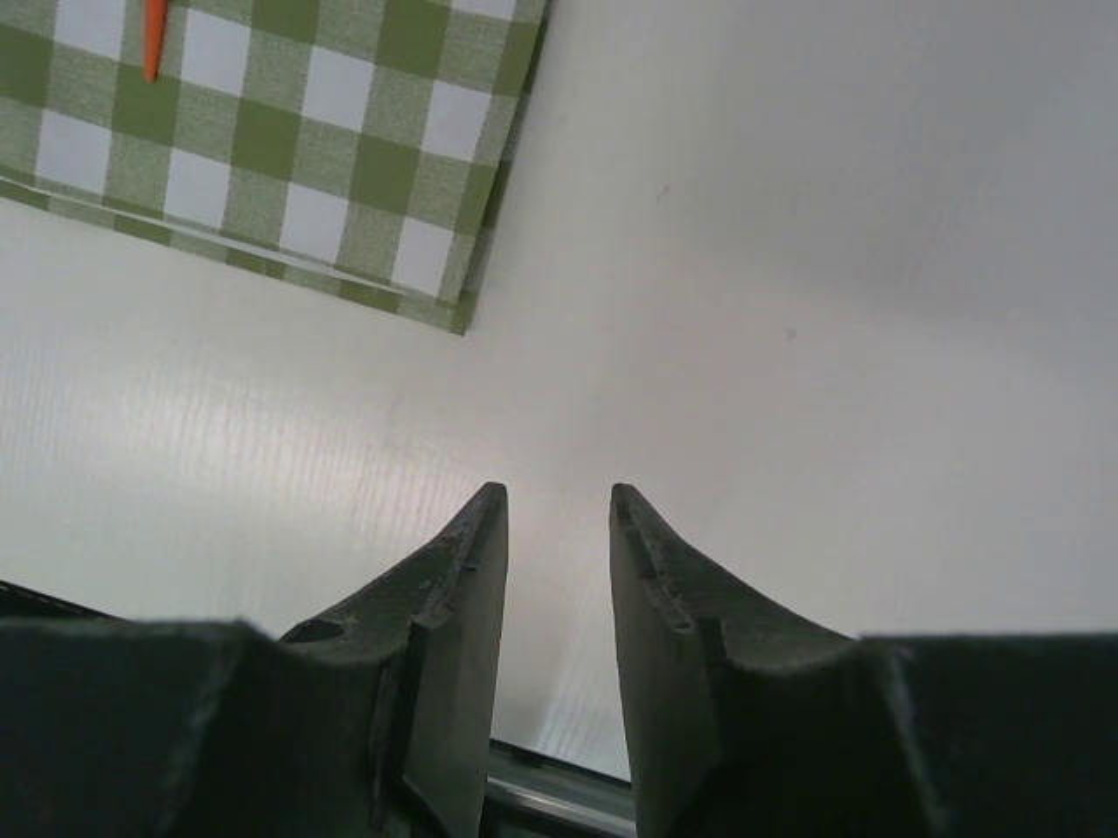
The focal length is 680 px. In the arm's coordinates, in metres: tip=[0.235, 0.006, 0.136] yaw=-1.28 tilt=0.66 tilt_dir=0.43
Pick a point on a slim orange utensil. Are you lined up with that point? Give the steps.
Slim orange utensil: at (158, 34)
Going straight down, the gripper lands at: (590, 385)
Gap right in the picture: about -0.163 m
Gap up in the picture: about 0.130 m
Picture right, in the arm's axes = (cos(yaw), sin(yaw)) = (cos(-1.28), sin(-1.28)) = (0.287, -0.958)
Picture up, in the arm's axes = (-sin(yaw), cos(yaw)) = (0.958, 0.287)
Move = gap right * picture right + gap up * picture up = -0.163 * (0.287, -0.958) + 0.130 * (0.958, 0.287) = (0.078, 0.193) m
Goal = tip + move = (0.235, 0.006) + (0.078, 0.193) = (0.313, 0.199) m
Length of the move = sqrt(0.078^2 + 0.193^2) = 0.208 m
Lined up (within 0.02 m)? 0.208 >= 0.02, so no
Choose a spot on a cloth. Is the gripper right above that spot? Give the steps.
Cloth: at (317, 144)
Going straight down, the gripper lands at: (590, 385)
Gap right in the picture: about -0.105 m
Gap up in the picture: about 0.092 m
Picture right, in the arm's axes = (cos(yaw), sin(yaw)) = (cos(-1.28), sin(-1.28)) = (0.287, -0.958)
Picture up, in the arm's axes = (-sin(yaw), cos(yaw)) = (0.958, 0.287)
Move = gap right * picture right + gap up * picture up = -0.105 * (0.287, -0.958) + 0.092 * (0.958, 0.287) = (0.058, 0.127) m
Goal = tip + move = (0.235, 0.006) + (0.058, 0.127) = (0.293, 0.133) m
Length of the move = sqrt(0.058^2 + 0.127^2) = 0.140 m
Lined up (within 0.02 m)? 0.140 >= 0.02, so no
